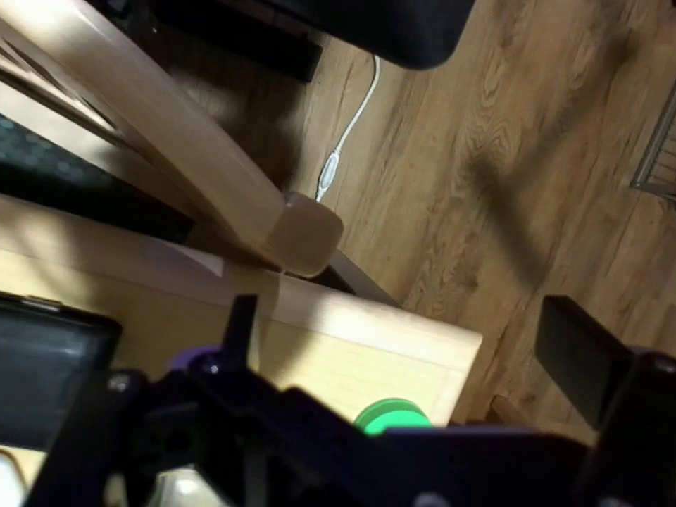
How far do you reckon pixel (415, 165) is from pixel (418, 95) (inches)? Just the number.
5.9
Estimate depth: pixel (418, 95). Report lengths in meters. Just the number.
1.134
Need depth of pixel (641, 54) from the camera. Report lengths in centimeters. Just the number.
124.2
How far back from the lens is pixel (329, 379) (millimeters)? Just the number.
353
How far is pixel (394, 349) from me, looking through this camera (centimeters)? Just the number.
36.0
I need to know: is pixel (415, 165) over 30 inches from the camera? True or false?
true
